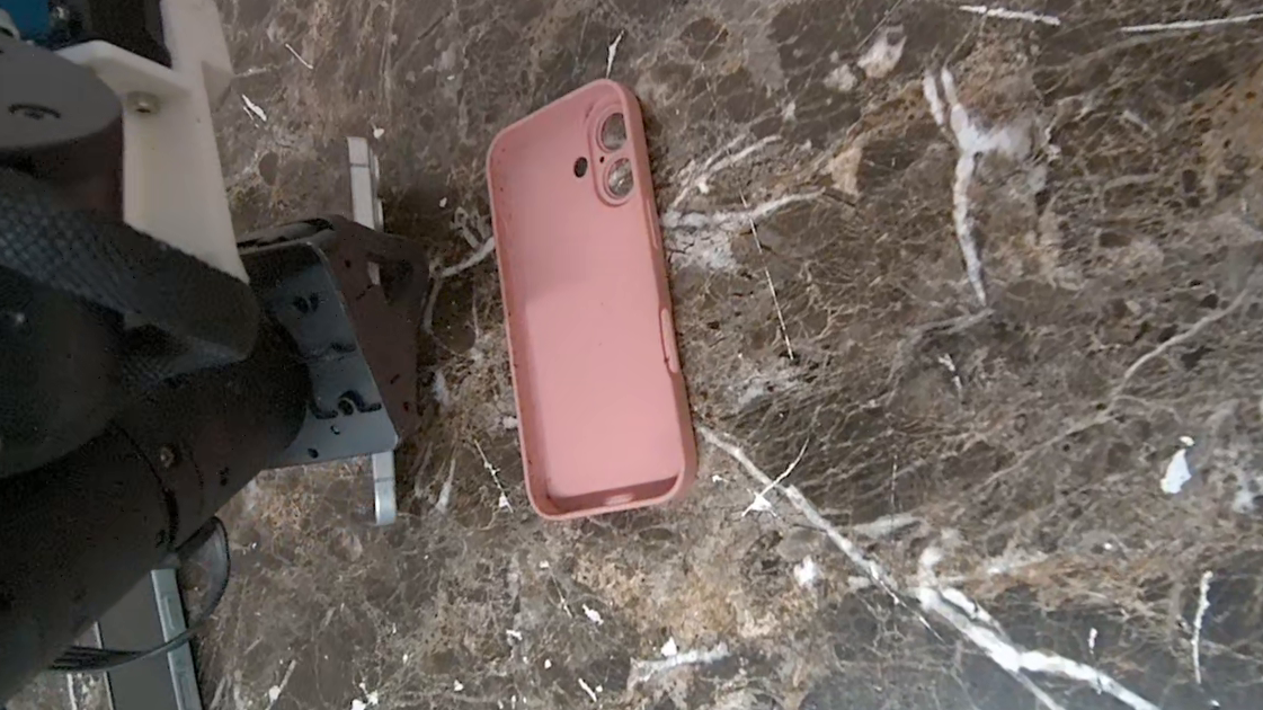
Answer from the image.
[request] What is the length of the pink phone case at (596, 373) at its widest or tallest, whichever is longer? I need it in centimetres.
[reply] 15.2 centimetres.
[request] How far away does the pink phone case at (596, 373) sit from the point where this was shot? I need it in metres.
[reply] I'd estimate 0.292 metres.
